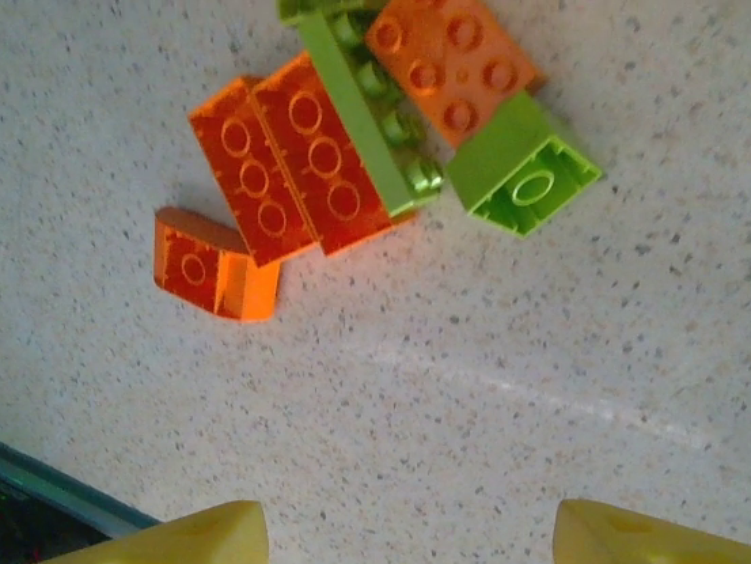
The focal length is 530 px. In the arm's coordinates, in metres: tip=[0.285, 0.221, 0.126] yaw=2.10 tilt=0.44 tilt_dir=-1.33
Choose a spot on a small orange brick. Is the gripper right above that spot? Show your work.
Small orange brick: pixel (212, 265)
Where the gripper would land: (539, 326)
Error right in the image ≈ -0.132 m
Error up in the image ≈ 0.017 m
Image right, in the arm's axes = (cos(yaw), sin(yaw)) = (cos(2.10), sin(2.10)) = (-0.505, 0.863)
Image up, in the arm's axes = (-sin(yaw), cos(yaw)) = (-0.863, -0.505)
Move = error right * image right + error up * image up = -0.132 * (-0.505, 0.863) + 0.017 * (-0.863, -0.505) = (0.052, -0.123) m
Goal = tip + move = (0.285, 0.221) + (0.052, -0.123) = (0.337, 0.098) m
Length of the move = sqrt(0.052^2 + (-0.123)^2) = 0.134 m
Lined up (within 0.02 m)? 0.134 >= 0.02, so no
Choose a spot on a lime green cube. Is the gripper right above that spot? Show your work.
Lime green cube: pixel (524, 181)
Where the gripper would land: (539, 326)
Error right in the image ≈ -0.003 m
Error up in the image ≈ 0.053 m
Image right, in the arm's axes = (cos(yaw), sin(yaw)) = (cos(2.10), sin(2.10)) = (-0.505, 0.863)
Image up, in the arm's axes = (-sin(yaw), cos(yaw)) = (-0.863, -0.505)
Move = error right * image right + error up * image up = -0.003 * (-0.505, 0.863) + 0.053 * (-0.863, -0.505) = (-0.044, -0.029) m
Goal = tip + move = (0.285, 0.221) + (-0.044, -0.029) = (0.241, 0.192) m
Length of the move = sqrt((-0.044)^2 + (-0.029)^2) = 0.053 m
Lined up (within 0.02 m)? 0.053 >= 0.02, so no
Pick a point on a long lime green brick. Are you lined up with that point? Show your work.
Long lime green brick: pixel (360, 114)
Where the gripper would land: (539, 326)
Error right in the image ≈ -0.052 m
Error up in the image ≈ 0.072 m
Image right, in the arm's axes = (cos(yaw), sin(yaw)) = (cos(2.10), sin(2.10)) = (-0.505, 0.863)
Image up, in the arm's axes = (-sin(yaw), cos(yaw)) = (-0.863, -0.505)
Move = error right * image right + error up * image up = -0.052 * (-0.505, 0.863) + 0.072 * (-0.863, -0.505) = (-0.036, -0.081) m
Goal = tip + move = (0.285, 0.221) + (-0.036, -0.081) = (0.249, 0.140) m
Length of the move = sqrt((-0.036)^2 + (-0.081)^2) = 0.089 m
Lined up (within 0.02 m)? 0.089 >= 0.02, so no
